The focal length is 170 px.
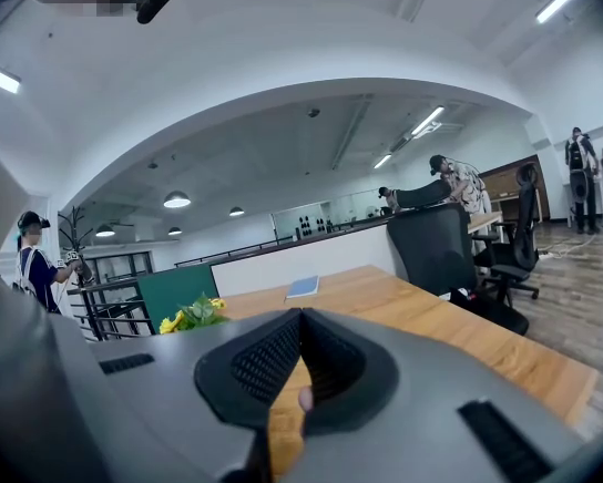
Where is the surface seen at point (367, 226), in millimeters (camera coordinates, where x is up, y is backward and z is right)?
(87, -972, 399)

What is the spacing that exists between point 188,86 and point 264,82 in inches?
28.74

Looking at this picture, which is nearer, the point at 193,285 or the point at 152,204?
the point at 193,285

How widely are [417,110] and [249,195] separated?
5.346 m

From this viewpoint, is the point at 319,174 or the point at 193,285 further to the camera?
the point at 319,174

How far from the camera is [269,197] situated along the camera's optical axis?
16.973 ft

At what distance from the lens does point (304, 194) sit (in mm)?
5170

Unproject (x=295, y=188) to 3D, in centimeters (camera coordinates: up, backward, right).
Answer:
(167.5, -515.4, -19.5)

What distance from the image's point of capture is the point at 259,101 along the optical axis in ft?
3.443

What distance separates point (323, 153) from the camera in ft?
14.876

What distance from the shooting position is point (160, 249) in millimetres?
5054

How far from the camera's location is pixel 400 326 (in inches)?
14.91

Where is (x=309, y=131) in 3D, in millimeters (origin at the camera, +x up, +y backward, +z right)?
(2680, -3580, 203)

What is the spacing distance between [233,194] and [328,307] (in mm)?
5466

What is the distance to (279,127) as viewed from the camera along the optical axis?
324.8 centimetres

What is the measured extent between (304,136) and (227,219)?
11.500 ft

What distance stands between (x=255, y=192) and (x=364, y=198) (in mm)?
3491

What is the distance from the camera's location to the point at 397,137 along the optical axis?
4.146 metres

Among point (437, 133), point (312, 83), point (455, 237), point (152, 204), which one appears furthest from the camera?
point (152, 204)

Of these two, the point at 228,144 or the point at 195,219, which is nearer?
the point at 228,144

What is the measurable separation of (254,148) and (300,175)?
1797 mm

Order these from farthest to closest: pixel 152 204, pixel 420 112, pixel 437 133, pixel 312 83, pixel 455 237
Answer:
pixel 152 204 > pixel 437 133 > pixel 420 112 > pixel 312 83 > pixel 455 237

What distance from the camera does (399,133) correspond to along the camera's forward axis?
156.83 inches
